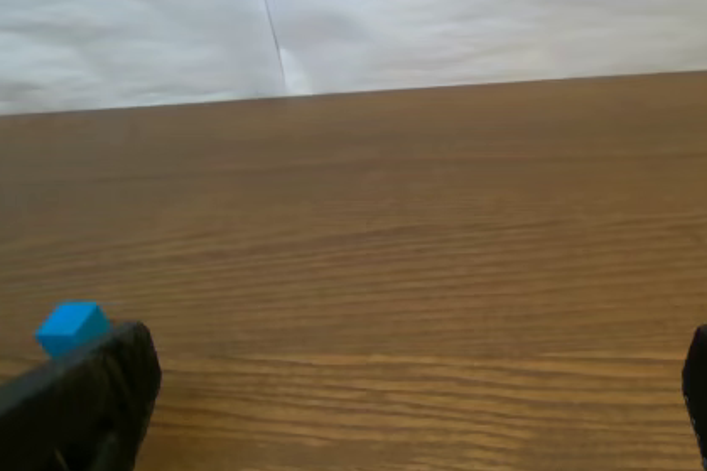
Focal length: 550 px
Checking alignment with the small blue cube @ x=76, y=321: does the arm go left or right?
1) left
2) right

1) left

How far does the TCP still need to travel forward to reach the level of the small blue cube @ x=76, y=321?
1) 7.1cm
2) 11.2cm
3) 17.7cm

3) 17.7cm

